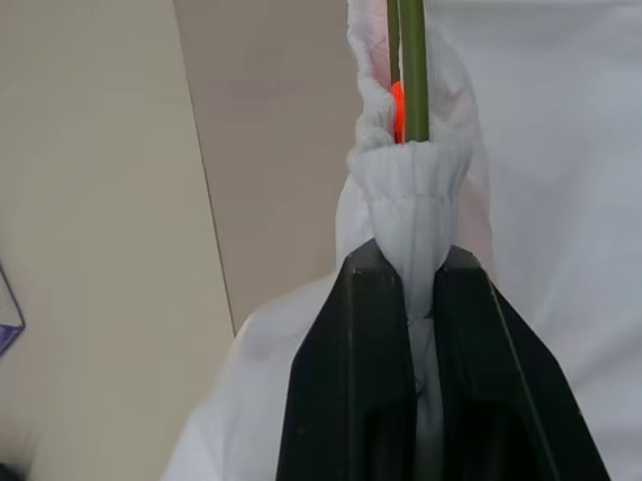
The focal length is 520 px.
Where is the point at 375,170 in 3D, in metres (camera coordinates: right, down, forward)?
(0.008, -0.011, 0.076)

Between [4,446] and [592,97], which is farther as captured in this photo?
[4,446]

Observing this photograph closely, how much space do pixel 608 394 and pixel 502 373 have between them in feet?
0.59

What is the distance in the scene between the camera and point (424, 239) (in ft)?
0.24

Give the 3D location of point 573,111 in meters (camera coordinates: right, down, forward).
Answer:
(0.124, -0.063, 0.241)

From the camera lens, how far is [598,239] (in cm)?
22.2

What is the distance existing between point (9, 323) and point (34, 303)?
2.1cm

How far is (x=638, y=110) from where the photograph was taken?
23.0 centimetres

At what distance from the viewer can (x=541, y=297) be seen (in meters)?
0.22

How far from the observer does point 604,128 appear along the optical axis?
23.4cm

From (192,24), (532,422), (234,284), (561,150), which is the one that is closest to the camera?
(532,422)

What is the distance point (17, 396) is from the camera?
38.1 centimetres

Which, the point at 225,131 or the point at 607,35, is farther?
the point at 225,131

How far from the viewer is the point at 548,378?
0.206 ft

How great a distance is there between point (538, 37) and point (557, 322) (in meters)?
0.15

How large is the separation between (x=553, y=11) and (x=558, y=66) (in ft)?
0.11

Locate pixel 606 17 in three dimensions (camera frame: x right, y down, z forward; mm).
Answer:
(145, -114, 247)

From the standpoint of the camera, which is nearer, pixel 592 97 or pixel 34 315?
pixel 592 97

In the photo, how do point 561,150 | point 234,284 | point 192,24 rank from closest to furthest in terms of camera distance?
point 561,150
point 234,284
point 192,24

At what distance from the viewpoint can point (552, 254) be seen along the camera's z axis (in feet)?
0.75

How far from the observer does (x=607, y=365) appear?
0.680 feet

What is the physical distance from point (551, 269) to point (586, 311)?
0.02 metres

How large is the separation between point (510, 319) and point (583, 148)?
0.20 meters
